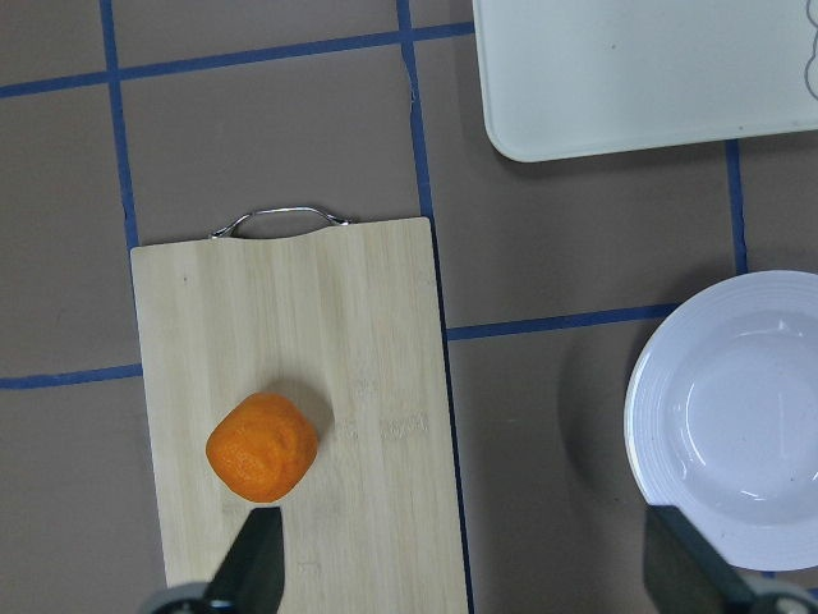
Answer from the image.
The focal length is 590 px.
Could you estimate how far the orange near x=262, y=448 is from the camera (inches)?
16.2 in
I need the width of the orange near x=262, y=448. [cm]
7.1 cm
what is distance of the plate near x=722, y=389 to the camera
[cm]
46.3 cm
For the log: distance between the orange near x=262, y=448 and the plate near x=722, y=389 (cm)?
35.3 cm
